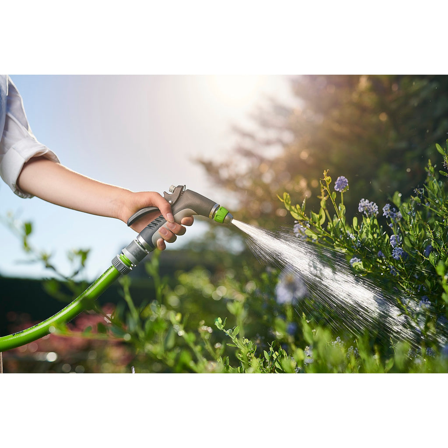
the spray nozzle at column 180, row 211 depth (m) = 0.742
